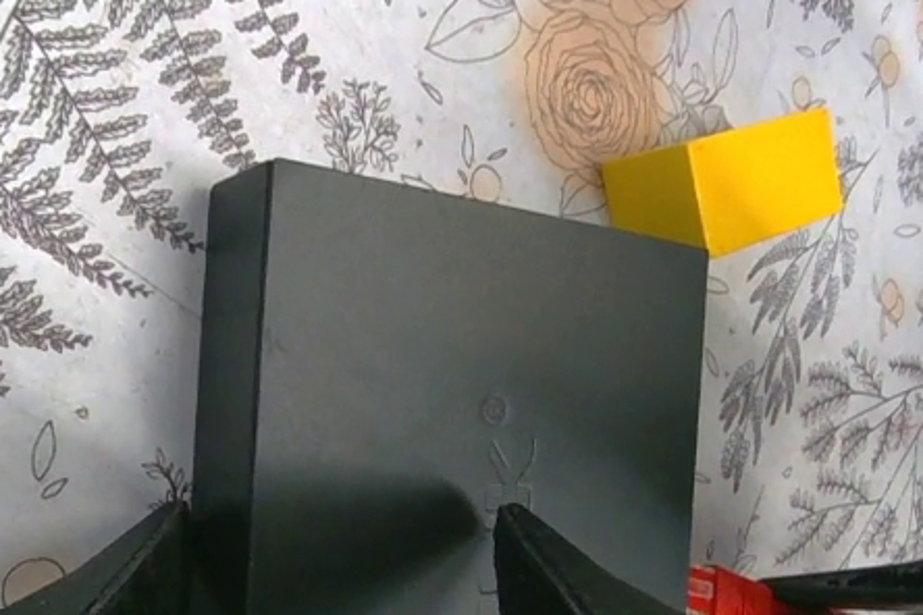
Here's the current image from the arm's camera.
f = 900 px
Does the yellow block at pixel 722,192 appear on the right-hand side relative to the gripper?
yes
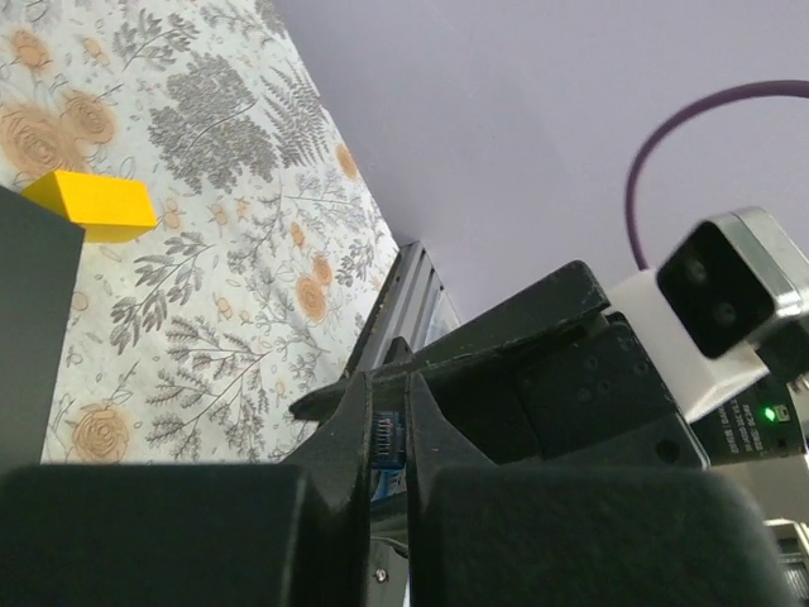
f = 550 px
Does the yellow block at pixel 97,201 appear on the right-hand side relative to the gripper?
no
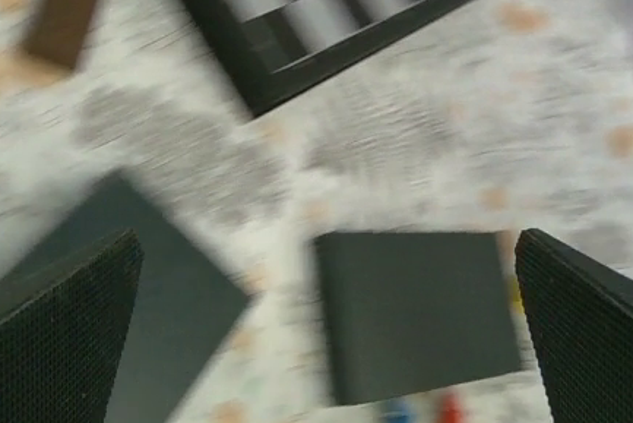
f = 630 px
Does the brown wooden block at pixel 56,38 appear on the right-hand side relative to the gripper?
no
